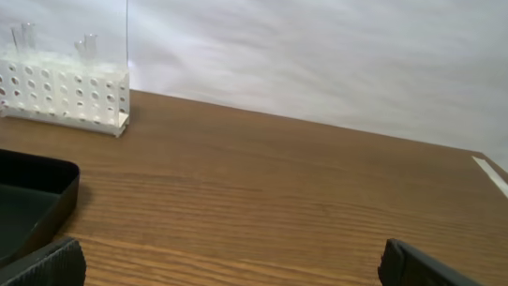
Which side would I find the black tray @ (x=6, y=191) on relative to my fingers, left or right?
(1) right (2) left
(2) left
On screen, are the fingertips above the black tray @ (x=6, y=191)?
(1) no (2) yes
(1) no
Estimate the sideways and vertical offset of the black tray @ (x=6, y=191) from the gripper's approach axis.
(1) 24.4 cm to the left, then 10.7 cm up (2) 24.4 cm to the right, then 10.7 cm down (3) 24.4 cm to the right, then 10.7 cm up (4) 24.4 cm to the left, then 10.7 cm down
(4) 24.4 cm to the left, then 10.7 cm down
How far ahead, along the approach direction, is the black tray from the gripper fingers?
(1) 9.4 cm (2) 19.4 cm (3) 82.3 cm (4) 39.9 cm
(2) 19.4 cm
